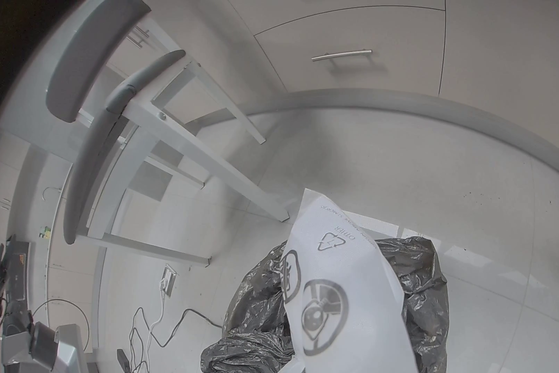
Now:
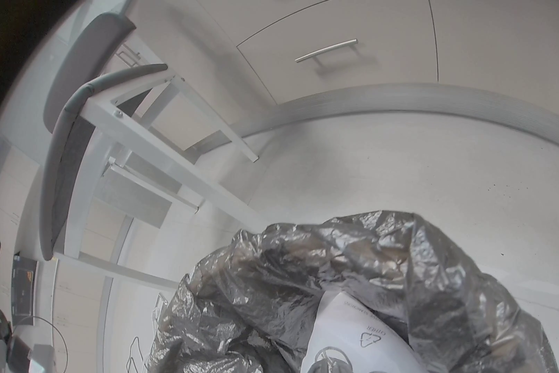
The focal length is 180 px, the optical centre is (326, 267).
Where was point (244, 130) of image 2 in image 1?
[250, 109]
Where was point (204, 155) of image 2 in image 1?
[205, 128]
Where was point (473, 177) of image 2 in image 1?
[454, 183]
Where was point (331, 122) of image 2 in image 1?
[337, 114]
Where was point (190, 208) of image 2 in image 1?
[195, 183]
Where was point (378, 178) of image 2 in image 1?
[374, 175]
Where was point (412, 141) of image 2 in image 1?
[408, 144]
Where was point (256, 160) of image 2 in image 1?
[264, 142]
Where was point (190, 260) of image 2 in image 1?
[199, 234]
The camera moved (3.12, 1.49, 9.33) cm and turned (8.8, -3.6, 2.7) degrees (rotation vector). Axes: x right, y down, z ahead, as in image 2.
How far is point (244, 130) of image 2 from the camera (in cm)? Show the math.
Same point in image 1: (250, 109)
Lens distortion: too large to triangulate
Estimated depth ≈ 63.1 cm
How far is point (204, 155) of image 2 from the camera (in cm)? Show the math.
Same point in image 1: (205, 128)
Lens distortion: too large to triangulate
Estimated depth ≈ 83.1 cm
